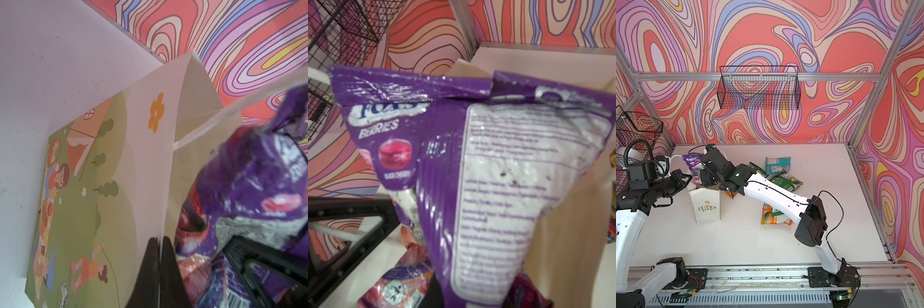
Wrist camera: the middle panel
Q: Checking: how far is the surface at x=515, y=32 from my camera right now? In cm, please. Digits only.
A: 50.3
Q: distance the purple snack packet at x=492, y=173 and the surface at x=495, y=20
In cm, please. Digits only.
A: 59.8
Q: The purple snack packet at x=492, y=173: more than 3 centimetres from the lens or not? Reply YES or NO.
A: YES
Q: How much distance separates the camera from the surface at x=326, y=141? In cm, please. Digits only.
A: 39.3
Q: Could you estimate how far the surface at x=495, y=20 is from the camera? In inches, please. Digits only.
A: 20.1
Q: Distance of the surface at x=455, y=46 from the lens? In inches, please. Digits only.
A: 22.7
